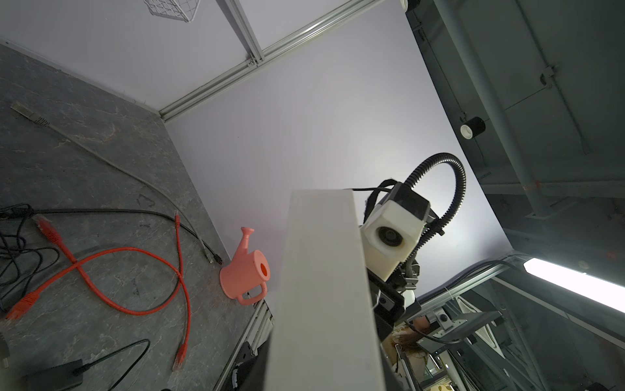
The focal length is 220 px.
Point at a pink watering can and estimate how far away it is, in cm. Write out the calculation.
Pixel: (246, 273)
Edge pixels: (232, 259), (269, 277)
Apparent span = √((269 - 232)² + (277 - 259)²) = 41 px
Actual span ≈ 12.5 cm
Distance = focal length × actual span / apparent span = 220 × 12.5 / 41 = 67.1 cm
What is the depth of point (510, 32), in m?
2.317
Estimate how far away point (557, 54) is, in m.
2.068
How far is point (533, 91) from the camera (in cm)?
233.8
